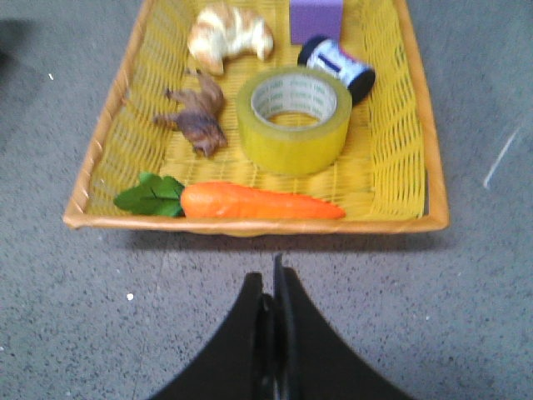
Suppose a robot must pull the yellow basket at (420, 133), not push it, so it lines up with the image centre. Which side of the yellow basket at (420, 133) should the gripper hold, left or right?
=> Left.
For the quickest grab of the yellow basket at (420, 133), should the gripper parked at the left or right edge of the picture be used?
=> Right.
